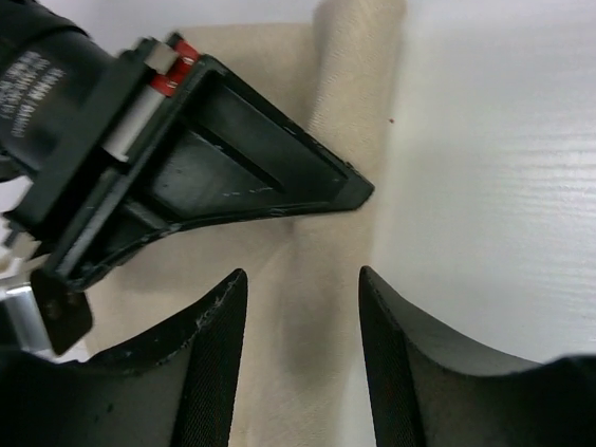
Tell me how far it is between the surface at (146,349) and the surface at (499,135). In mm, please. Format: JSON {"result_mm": 156}
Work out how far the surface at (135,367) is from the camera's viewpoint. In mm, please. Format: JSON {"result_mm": 66}
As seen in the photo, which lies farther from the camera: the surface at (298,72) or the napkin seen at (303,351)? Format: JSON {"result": "surface at (298,72)"}
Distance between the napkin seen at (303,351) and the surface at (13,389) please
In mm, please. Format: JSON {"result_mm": 162}
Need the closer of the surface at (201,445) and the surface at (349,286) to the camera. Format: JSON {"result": "surface at (201,445)"}
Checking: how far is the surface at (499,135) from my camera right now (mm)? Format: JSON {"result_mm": 170}
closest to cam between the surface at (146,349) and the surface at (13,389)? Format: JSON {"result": "surface at (13,389)"}
